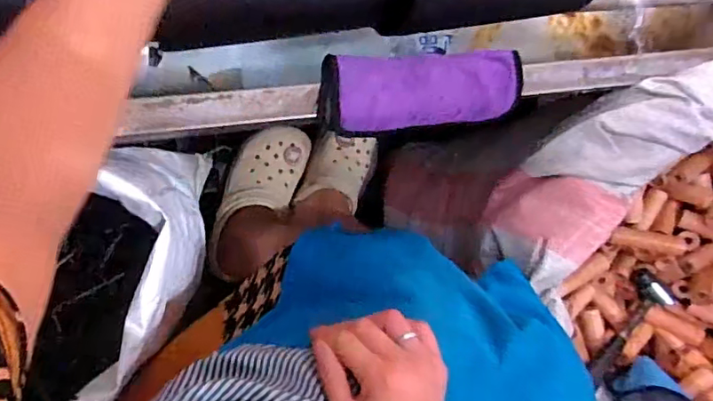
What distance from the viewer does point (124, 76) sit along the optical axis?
1.070 ft

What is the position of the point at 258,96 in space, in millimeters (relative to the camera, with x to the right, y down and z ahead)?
(-92, -98, 506)

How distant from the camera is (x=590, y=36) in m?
0.894

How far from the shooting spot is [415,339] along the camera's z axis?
461mm

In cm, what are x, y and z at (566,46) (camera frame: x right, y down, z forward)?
(33.2, -24.7, 90.5)

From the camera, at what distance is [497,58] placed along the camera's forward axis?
55.2 centimetres

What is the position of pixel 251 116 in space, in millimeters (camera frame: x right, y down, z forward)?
(-97, -77, 494)

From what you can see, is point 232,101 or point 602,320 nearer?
point 232,101

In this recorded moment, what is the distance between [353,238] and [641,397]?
352 millimetres

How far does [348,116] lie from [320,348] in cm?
21.6

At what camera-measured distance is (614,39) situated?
885mm

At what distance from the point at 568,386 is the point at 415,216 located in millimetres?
381

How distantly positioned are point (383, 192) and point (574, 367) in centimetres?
44.0

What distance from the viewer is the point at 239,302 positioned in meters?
0.677

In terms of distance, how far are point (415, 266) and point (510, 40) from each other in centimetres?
50.5

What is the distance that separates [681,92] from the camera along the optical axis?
59.2 cm

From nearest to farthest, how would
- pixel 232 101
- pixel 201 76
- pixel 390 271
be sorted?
1. pixel 232 101
2. pixel 390 271
3. pixel 201 76

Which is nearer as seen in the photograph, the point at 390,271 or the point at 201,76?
the point at 390,271

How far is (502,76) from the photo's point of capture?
1.824 feet

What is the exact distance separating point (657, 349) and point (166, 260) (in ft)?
2.074

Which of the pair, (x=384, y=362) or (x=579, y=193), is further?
(x=579, y=193)

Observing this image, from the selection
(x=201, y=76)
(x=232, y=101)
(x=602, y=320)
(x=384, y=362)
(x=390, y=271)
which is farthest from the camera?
(x=201, y=76)

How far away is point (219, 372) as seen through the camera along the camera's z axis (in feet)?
1.475
